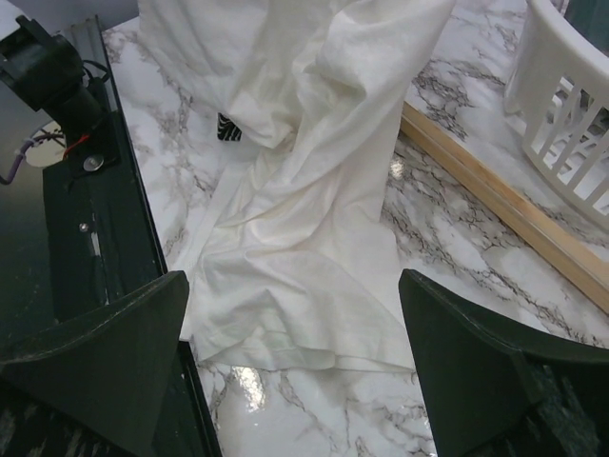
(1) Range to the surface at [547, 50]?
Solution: 30.7 cm
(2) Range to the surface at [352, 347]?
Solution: 35.2 cm
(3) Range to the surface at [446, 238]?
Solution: 38.8 cm
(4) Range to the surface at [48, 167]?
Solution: 53.0 cm
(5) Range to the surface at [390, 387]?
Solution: 33.0 cm
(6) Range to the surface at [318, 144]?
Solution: 31.9 cm
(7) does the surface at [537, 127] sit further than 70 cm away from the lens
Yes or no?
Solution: no
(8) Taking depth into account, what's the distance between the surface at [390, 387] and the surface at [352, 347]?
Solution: 4.8 cm
